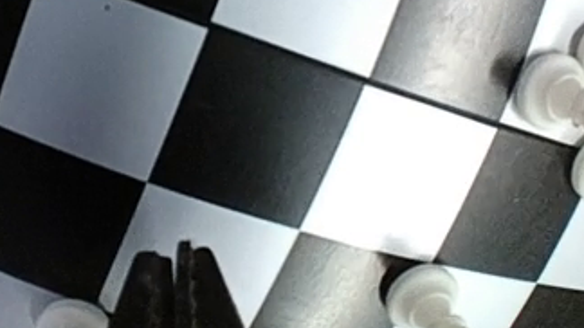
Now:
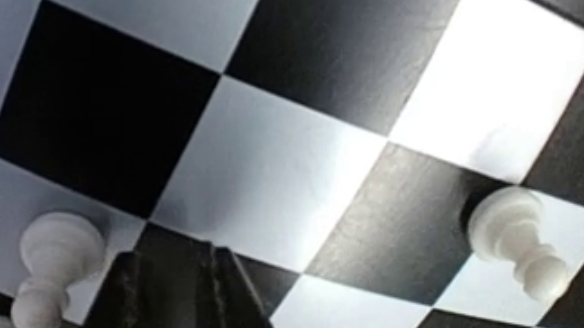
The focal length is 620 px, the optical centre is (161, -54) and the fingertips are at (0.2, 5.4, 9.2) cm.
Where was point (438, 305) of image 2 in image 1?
out of view
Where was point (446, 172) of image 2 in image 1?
[359, 255]
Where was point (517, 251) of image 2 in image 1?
[427, 322]
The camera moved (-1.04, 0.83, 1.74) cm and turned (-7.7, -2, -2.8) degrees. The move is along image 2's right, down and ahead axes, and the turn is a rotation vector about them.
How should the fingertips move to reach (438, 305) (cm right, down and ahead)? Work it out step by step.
In image 1: out of view, so can't triangulate
Estimated depth: about 10.4 cm
Right of the camera: about 5.7 cm
Down from the camera: about 7.4 cm
Offset = (right, down, depth) - fingertips = (5.7, 7.4, 10.4) - (0.2, 5.4, 9.2) = (5.5, 2.0, 1.2) cm
Between the fingers? no
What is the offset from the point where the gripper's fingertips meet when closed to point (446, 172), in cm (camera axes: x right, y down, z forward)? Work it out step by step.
In image 1: (359, 255)
Lens distortion: too large to triangulate
Estimated depth: about 9.9 cm
Right of the camera: about 5.1 cm
Down from the camera: about 4.1 cm
Offset = (right, down, depth) - fingertips = (5.1, 4.1, 9.9) - (0.2, 5.4, 9.2) = (4.9, -1.3, 0.7) cm
Between the fingers? maybe
